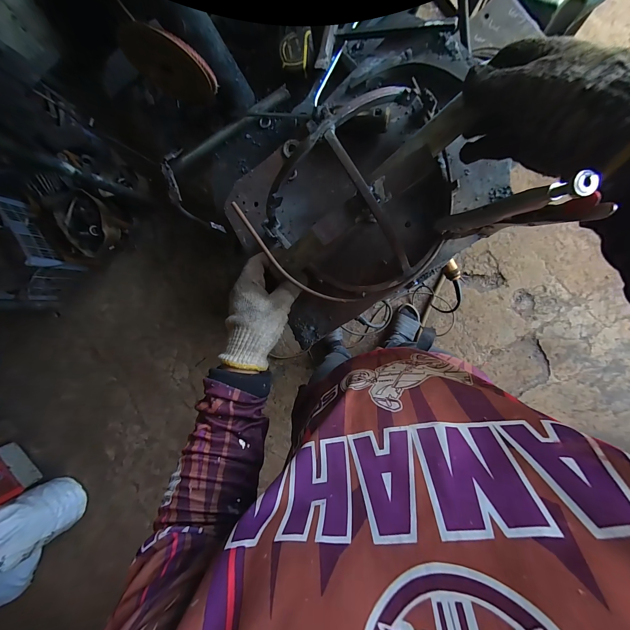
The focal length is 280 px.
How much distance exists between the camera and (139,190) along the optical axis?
1331 millimetres

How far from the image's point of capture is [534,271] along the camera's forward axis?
1068mm

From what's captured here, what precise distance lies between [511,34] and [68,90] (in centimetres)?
184.4

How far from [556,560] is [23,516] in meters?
2.035

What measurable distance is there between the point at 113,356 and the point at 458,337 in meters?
1.666

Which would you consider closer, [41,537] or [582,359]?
[582,359]

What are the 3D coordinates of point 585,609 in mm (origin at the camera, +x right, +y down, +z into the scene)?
(114, 125, 117)

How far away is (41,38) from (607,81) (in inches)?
92.65

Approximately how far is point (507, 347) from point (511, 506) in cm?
116.2

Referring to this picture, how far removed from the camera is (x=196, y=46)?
0.322m

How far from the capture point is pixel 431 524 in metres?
0.166

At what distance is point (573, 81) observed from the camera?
198 mm

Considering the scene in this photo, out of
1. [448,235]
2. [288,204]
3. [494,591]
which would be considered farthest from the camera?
[288,204]

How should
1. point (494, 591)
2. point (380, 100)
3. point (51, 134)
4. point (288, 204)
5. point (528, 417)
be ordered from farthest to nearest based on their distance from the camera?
point (51, 134)
point (288, 204)
point (380, 100)
point (528, 417)
point (494, 591)

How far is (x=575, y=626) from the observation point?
0.113m

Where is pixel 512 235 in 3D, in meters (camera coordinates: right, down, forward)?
(0.777, -0.313, 1.085)

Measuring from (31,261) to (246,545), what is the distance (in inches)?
66.64

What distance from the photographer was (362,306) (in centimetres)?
40.3

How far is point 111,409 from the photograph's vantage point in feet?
4.881

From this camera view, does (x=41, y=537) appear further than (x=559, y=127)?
Yes

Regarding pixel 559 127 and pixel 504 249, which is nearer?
pixel 559 127

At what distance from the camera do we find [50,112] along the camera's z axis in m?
1.294

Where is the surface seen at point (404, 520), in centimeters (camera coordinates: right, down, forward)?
(5.6, 13.0, 17.4)
